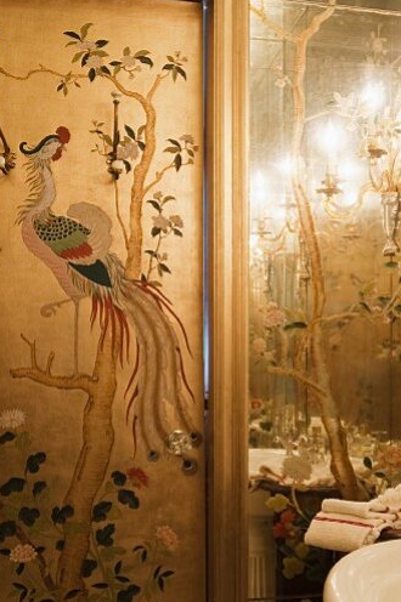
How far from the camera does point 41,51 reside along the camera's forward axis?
2.02 m

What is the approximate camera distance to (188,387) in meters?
2.01

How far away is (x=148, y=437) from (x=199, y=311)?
38 cm

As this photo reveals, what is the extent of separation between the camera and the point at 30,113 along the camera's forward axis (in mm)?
1999

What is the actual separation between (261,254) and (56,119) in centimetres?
65

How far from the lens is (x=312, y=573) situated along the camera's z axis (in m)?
1.91

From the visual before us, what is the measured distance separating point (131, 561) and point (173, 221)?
947 mm

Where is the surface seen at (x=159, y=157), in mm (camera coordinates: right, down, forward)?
(-108, -388, 2045)

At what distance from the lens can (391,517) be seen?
162cm

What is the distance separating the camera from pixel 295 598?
190 centimetres

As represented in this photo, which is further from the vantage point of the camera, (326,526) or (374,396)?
(374,396)

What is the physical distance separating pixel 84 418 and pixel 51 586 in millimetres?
467

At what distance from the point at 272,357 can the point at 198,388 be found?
236 millimetres

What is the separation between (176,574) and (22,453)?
21.4 inches

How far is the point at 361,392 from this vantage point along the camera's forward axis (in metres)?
1.94

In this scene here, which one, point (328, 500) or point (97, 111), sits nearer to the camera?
point (328, 500)

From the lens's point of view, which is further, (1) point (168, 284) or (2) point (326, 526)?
(1) point (168, 284)

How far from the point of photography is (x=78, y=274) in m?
1.99

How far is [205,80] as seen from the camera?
208 cm

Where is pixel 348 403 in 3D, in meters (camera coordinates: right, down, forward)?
(0.40, 0.28, 1.94)

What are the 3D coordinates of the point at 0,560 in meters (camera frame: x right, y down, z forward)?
(-0.53, 0.70, 1.92)
